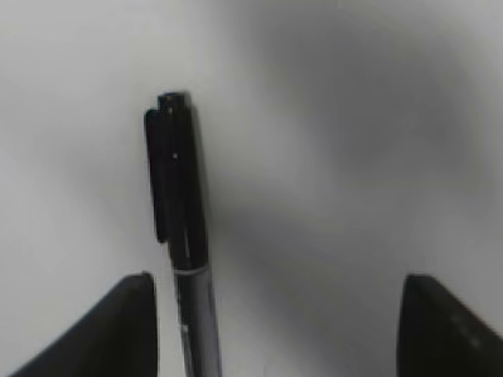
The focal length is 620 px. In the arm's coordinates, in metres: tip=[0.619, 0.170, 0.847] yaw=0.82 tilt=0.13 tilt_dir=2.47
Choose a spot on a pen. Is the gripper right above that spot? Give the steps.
Pen: at (180, 227)
Spot straight below the gripper: (275, 206)
Offset right in the image ≈ -0.027 m
Offset up in the image ≈ -0.003 m
Image right, in the arm's axes = (cos(yaw), sin(yaw)) = (cos(0.82), sin(0.82)) = (0.682, 0.731)
Image up, in the arm's axes = (-sin(yaw), cos(yaw)) = (-0.731, 0.682)
Move = offset right × image right + offset up × image up = -0.027 × (0.682, 0.731) + (-0.003) × (-0.731, 0.682) = (-0.016, -0.022) m
Target = tip + move = (0.619, 0.170) + (-0.016, -0.022) = (0.603, 0.148) m
Distance to move = √((-0.016)² + (-0.022)²) = 0.027 m
Lined up (within 0.02 m)? 0.027 ≥ 0.02, so no
